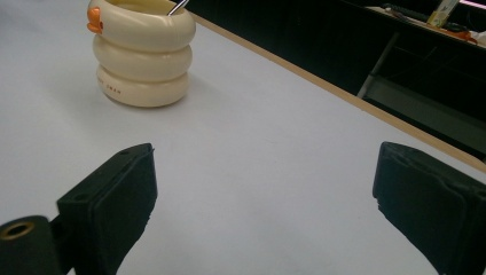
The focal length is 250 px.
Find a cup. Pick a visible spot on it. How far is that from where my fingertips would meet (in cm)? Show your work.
Where the fingertips would meet: at (262, 151), depth ≈ 11.2 cm
Cup: at (142, 50), depth ≈ 23.8 cm
Forward = object depth - fingertip depth = 23.8 - 11.2 = 12.6 cm
Right of the fingertips ≈ -10.5 cm
Down from the fingertips ≈ -8.9 cm
Distance = sqrt(forward^2 + right^2 + down^2) = sqrt(12.6^2 + (-10.5)^2 + (-8.9)^2) = 18.7 cm
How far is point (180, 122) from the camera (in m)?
0.277
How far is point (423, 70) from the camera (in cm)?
149.3
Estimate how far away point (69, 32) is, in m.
0.387
